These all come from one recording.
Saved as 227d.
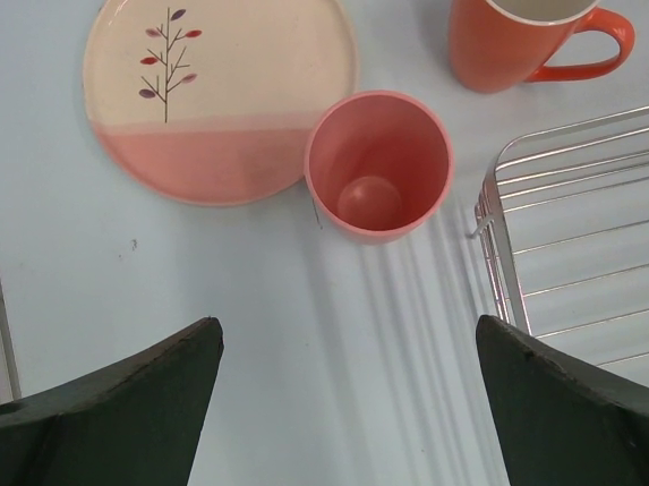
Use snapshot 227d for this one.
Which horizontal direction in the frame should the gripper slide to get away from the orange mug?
left
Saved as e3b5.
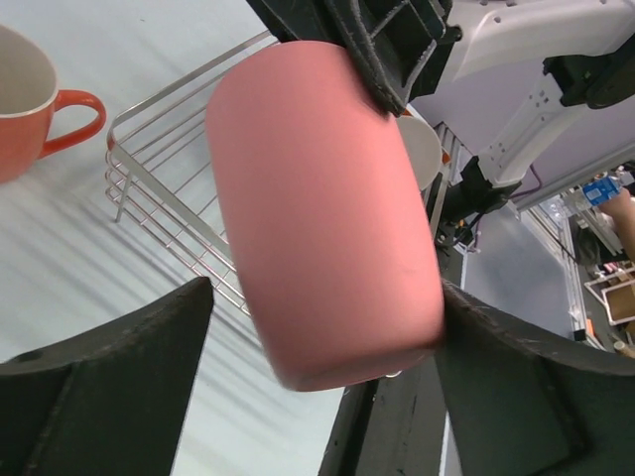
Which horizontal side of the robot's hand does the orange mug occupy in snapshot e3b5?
left
